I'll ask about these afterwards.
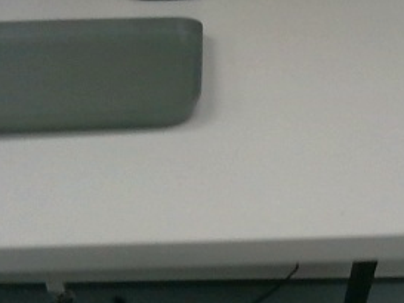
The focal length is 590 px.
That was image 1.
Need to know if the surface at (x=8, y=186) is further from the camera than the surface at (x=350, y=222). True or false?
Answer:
True
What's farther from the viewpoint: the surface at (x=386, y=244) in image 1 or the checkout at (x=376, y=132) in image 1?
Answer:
The checkout at (x=376, y=132) in image 1 is deeper.
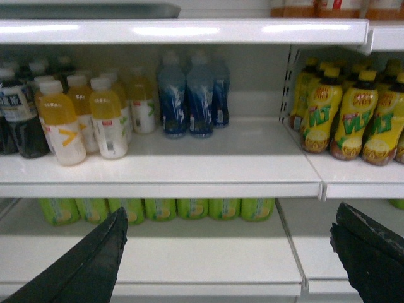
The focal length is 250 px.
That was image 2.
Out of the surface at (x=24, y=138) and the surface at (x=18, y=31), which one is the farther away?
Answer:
The surface at (x=24, y=138).
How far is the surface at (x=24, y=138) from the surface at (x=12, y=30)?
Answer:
~29.2 cm
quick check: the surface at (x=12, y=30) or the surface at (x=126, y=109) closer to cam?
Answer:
The surface at (x=12, y=30) is closer to the camera.
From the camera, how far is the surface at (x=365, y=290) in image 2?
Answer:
It's about 8.3 cm away.
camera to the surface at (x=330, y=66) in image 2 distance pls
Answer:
56.5 cm from the camera.
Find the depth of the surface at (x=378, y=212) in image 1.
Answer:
That's 37.2 cm.
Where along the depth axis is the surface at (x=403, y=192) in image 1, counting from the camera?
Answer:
Roughly 38.9 cm from the viewpoint.
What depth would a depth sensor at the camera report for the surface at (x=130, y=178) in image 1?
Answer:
Roughly 42.6 cm from the viewpoint.
